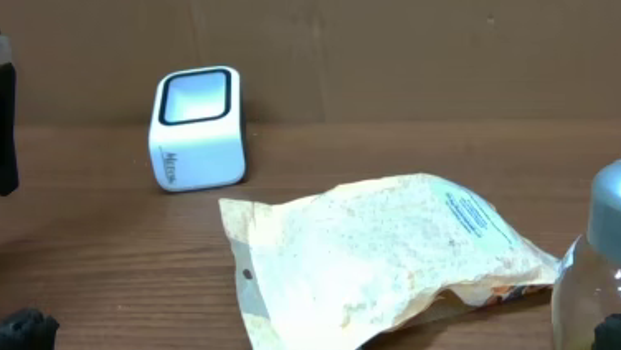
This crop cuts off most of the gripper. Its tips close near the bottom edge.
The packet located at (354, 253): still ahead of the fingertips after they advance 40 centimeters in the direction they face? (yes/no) No.
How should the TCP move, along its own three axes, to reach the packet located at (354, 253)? 1.0 centimeters to the right; 13.3 centimeters down; 20.8 centimeters forward.
